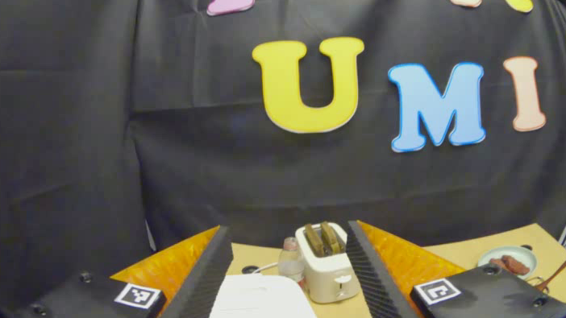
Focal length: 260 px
**Find the distance between the spot at (x=268, y=129) and the camera. Reply in plain English.**
It's about 84.0 cm away.

**Depth to the spot at (x=467, y=74), please. Reply in plain English.**
Maybe 66.9 cm.

**Which would the camera see as farther away: the spot at (x=447, y=208) or the spot at (x=76, y=157)? Reply in plain English.**
Farther: the spot at (x=447, y=208)

